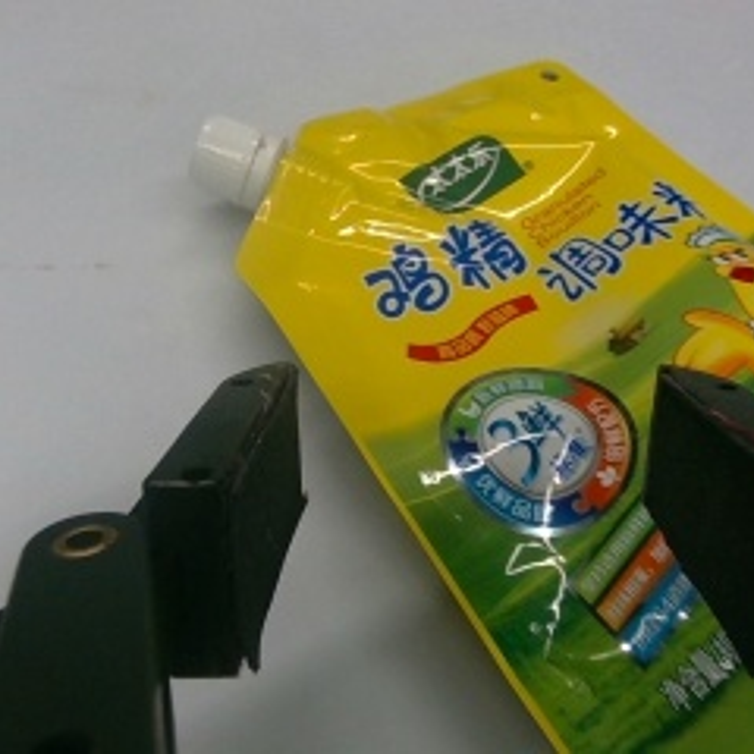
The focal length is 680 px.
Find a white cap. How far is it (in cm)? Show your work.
Location: (234, 161)
Opposite edges: (194, 144), (272, 177)
Size in pixels = √((272 - 194)² + (177 - 144)²) = 85 px
True size ≈ 2.2 cm
Distance = focal length · true size / size in pixels = 680 · 2.2 / 85 = 17.6 cm
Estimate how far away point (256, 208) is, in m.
0.18
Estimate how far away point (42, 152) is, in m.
0.20
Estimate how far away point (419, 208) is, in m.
0.19
